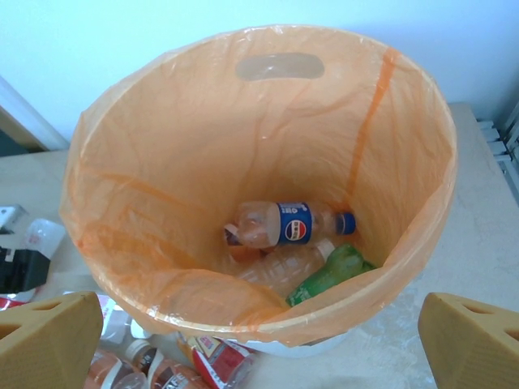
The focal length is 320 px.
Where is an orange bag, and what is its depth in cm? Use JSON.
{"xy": [276, 113], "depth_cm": 36.2}
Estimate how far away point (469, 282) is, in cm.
41.4
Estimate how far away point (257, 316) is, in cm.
15.6
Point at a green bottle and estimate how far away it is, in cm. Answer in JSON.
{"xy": [346, 263], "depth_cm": 36.1}
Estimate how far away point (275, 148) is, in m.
0.406
